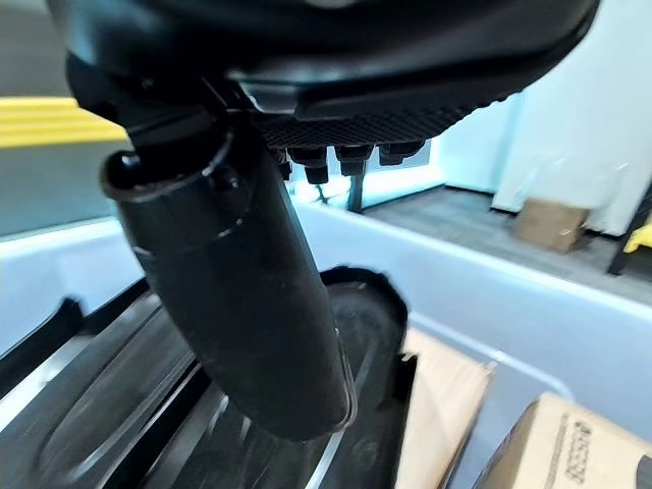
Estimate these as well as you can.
i need the depth for point (261,331)
Reply in plain English. -> It's roughly 2.6 inches from the lens.
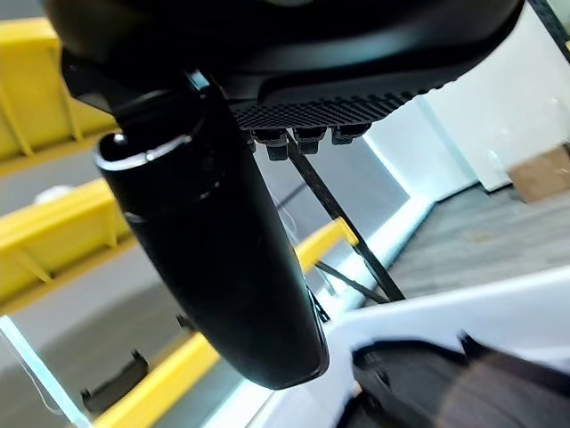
i need the depth for point (252,373)
Reply in plain English. -> It's roughly 3.1 inches from the lens.
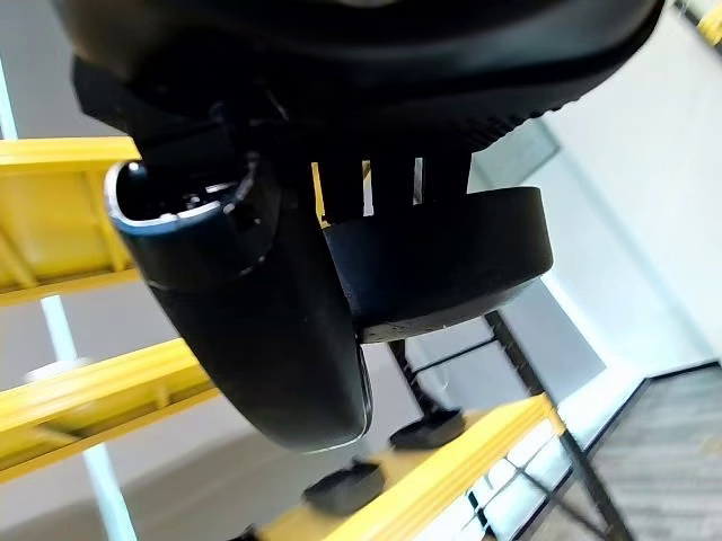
i need the depth for point (213,149)
Reply in plain English. -> It's roughly 2.1 inches from the lens.
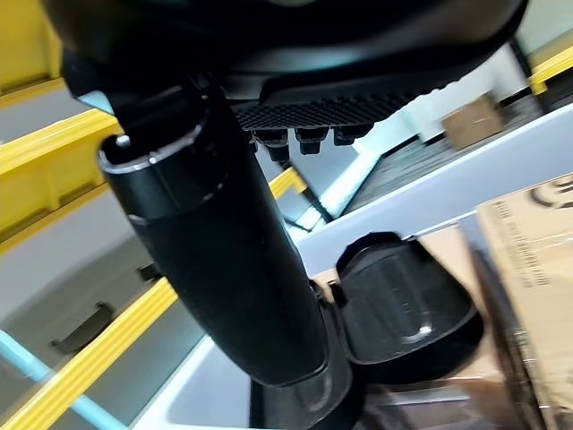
i need the depth for point (293,323)
Reply in plain English. -> It's roughly 2.8 inches from the lens.
